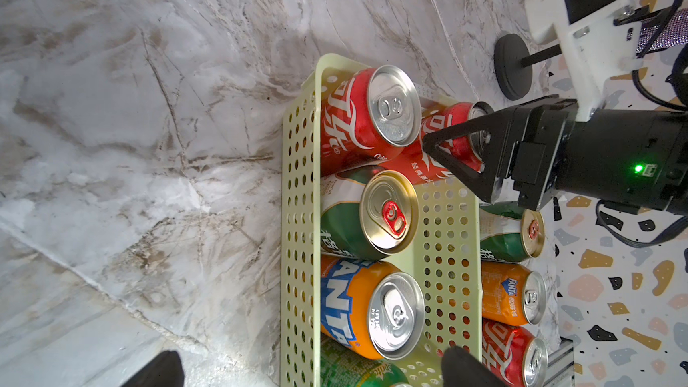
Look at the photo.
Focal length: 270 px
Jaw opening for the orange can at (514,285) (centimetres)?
Looks like 7.1 cm.
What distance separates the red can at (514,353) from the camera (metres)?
Estimated at 0.282 m.
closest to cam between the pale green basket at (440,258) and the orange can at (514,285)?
The nearer one is the orange can.
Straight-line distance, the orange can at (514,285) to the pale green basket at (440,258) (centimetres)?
Somewhere around 7.5 cm.
